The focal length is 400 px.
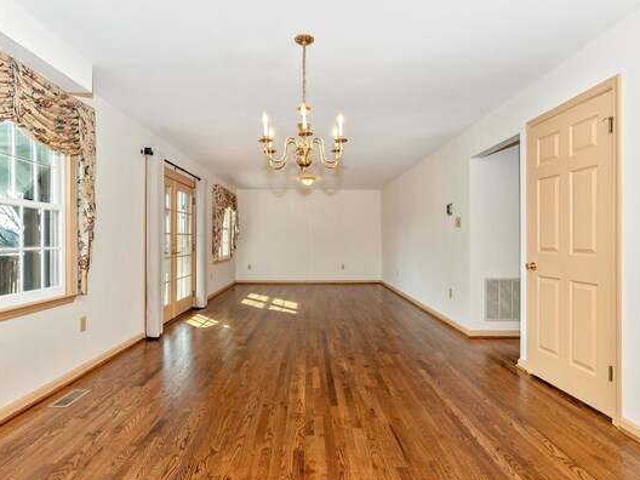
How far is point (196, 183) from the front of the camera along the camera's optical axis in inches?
264

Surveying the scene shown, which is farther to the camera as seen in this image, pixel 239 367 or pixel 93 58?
pixel 239 367

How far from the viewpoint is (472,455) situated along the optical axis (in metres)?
2.06

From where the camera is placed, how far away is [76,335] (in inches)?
131

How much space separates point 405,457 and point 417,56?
8.40 feet

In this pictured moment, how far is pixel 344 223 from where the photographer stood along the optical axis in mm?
10291

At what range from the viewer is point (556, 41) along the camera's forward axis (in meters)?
2.70

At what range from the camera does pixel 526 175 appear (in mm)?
3471

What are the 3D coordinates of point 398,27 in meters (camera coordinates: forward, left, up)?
(2.49, -0.48, 1.29)

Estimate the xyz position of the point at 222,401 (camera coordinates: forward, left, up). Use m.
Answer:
(2.77, 0.67, -1.12)

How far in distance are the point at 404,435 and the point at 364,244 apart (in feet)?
26.7

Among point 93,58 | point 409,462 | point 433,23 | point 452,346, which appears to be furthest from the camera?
point 452,346

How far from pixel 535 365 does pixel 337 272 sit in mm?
7133

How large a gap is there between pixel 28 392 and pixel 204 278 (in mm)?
3952

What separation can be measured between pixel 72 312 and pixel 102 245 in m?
0.73

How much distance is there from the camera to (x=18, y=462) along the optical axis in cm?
203

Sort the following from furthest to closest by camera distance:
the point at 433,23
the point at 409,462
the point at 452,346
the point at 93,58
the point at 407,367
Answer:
the point at 452,346, the point at 407,367, the point at 93,58, the point at 433,23, the point at 409,462

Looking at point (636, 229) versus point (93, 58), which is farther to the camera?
point (93, 58)

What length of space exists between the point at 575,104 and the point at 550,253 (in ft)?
3.60

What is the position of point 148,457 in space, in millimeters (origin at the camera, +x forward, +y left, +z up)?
(2056, 881, -1122)

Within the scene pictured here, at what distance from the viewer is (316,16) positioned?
2368 mm

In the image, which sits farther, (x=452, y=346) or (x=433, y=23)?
(x=452, y=346)

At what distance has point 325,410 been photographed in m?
2.62
